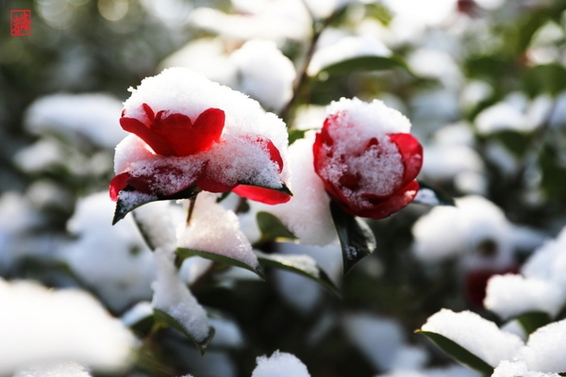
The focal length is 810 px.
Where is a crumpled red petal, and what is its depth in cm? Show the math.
Pixel: (176, 131)
Edges: (122, 127), (221, 131)
Apparent span = √((221 − 122)² + (131 − 127)²) = 99 px
True span ≈ 4.8 cm
Depth = focal length × true span / apparent span = 810 × 4.8 / 99 = 39.3 cm
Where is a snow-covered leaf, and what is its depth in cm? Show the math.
Pixel: (219, 259)
Edges: (176, 249), (262, 270)
Apparent span = √((262 − 176)² + (270 − 249)²) = 89 px
True span ≈ 4.9 cm
Depth = focal length × true span / apparent span = 810 × 4.9 / 89 = 44.6 cm
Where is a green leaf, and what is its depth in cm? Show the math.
Pixel: (365, 64)
Edges: (321, 69), (404, 61)
Apparent span = √((404 − 321)² + (69 − 61)²) = 83 px
True span ≈ 5.8 cm
Depth = focal length × true span / apparent span = 810 × 5.8 / 83 = 56.6 cm
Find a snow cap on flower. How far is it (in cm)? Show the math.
Pixel: (197, 141)
Edges: (125, 138), (284, 151)
Apparent span = √((284 − 125)² + (151 − 138)²) = 160 px
True span ≈ 7.8 cm
Depth = focal length × true span / apparent span = 810 × 7.8 / 160 = 39.5 cm
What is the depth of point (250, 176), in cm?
39.8
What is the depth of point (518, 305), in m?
0.50
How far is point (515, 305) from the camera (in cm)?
49.6
